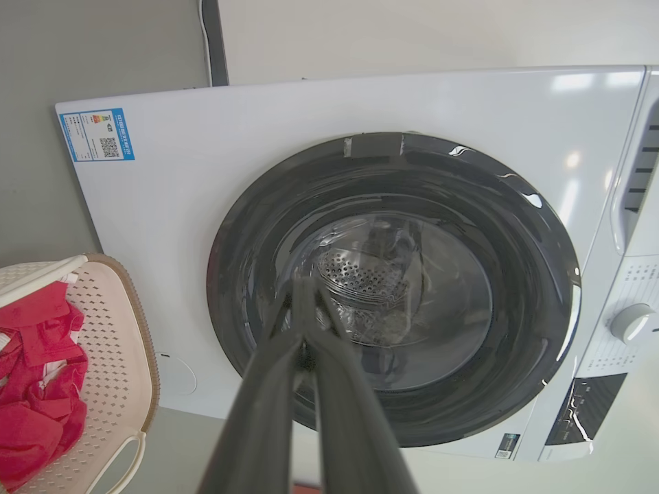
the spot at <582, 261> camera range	42.0 centimeters
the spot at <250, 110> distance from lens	39.1 centimeters
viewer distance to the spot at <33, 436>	34.1 centimeters
